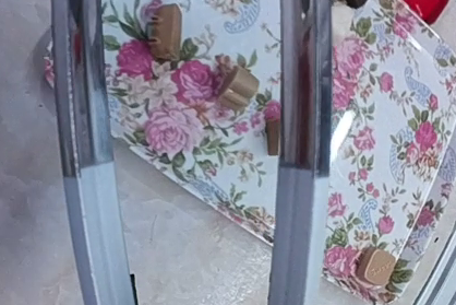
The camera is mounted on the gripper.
Quick one: down or up in the image to get the gripper clear of the tan chocolate at (167, 22)?
A: down B: up
Answer: A
Would you say my fingertips are to the left of the tan chocolate at (167, 22)?
A: No B: Yes
Answer: A
